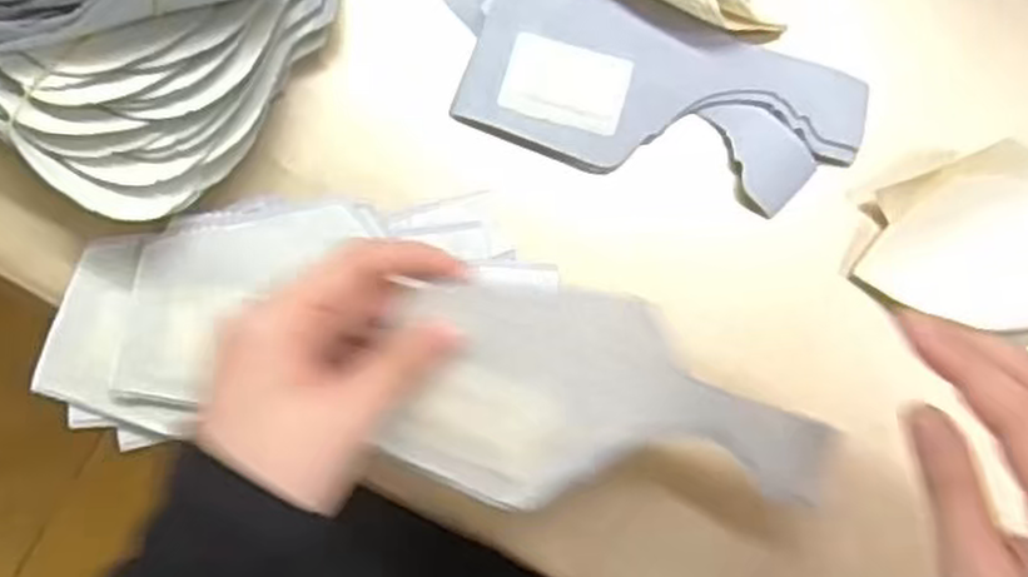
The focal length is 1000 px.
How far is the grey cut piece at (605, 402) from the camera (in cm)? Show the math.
Endpoints: (390, 417), (833, 449)
Real size: about 16.9 cm
Apparent size = sqrt((833 - 390)^2 + (449 - 417)^2) = 444 px
Distance from the camera = focal length * real size / apparent size = 1000 * 16.9 / 444 = 38.1 cm
